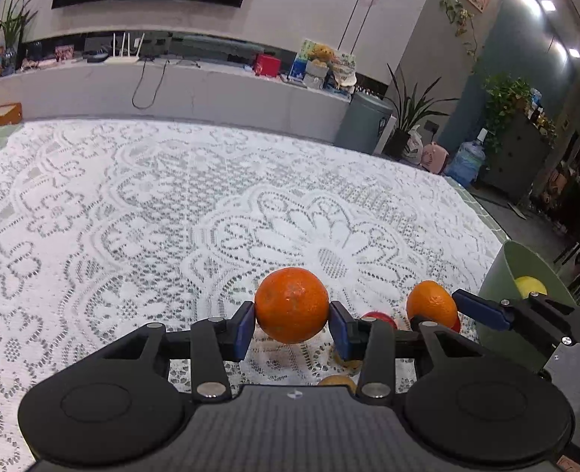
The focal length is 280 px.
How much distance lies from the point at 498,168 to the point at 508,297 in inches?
115.79

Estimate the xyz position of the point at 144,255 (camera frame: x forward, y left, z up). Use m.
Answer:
(0.202, 0.116, -0.015)

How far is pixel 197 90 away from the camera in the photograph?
4.398 feet

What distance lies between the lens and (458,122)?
6.964 ft

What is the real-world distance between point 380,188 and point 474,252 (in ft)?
0.62

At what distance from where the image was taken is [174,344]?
0.09 metres

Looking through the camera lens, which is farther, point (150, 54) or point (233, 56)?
point (233, 56)

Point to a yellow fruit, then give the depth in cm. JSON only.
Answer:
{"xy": [531, 286], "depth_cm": 24.0}

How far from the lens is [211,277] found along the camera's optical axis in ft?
0.68

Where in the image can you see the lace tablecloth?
(180, 216)

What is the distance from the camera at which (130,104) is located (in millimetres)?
1262

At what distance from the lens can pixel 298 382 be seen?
0.539 feet

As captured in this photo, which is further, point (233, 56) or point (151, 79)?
point (233, 56)

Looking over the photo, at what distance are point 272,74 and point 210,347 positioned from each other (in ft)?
5.70

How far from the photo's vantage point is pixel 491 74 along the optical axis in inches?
69.60

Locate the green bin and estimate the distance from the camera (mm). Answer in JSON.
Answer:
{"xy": [519, 265], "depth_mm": 272}

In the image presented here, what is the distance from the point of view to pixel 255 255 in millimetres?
241

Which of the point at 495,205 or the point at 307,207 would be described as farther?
the point at 495,205

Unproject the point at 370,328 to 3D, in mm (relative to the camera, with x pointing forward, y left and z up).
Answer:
(103, -32, -37)

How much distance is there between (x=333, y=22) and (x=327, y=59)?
27.4 centimetres
